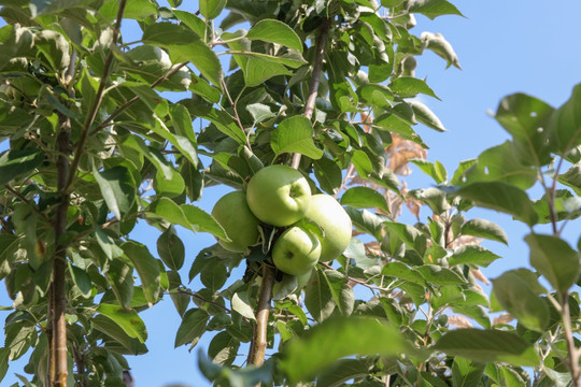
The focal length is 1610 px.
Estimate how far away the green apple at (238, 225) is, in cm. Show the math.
Edges: (228, 193), (243, 252)
Physical size ≈ 7.0 cm
Size in pixels = √((243 − 228)² + (252 − 193)²) = 61 px
Distance from the camera = focal length × physical size ÷ size in pixels = 1610 × 7.0 ÷ 61 = 184.8 cm
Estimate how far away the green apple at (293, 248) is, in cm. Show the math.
Edges: (306, 230), (285, 273)
Physical size ≈ 5.3 cm
Size in pixels = √((306 − 285)² + (273 − 230)²) = 48 px
Distance from the camera = focal length × physical size ÷ size in pixels = 1610 × 5.3 ÷ 48 = 177.8 cm
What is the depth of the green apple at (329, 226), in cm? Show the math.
Edges: (315, 194), (335, 259)
Physical size ≈ 7.8 cm
Size in pixels = √((335 − 315)² + (259 − 194)²) = 68 px
Distance from the camera = focal length × physical size ÷ size in pixels = 1610 × 7.8 ÷ 68 = 184.7 cm
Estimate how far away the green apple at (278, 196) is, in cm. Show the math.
Edges: (245, 195), (312, 195)
Physical size ≈ 7.4 cm
Size in pixels = 312 − 245 = 67 px
Distance from the camera = focal length × physical size ÷ size in pixels = 1610 × 7.4 ÷ 67 = 177.8 cm
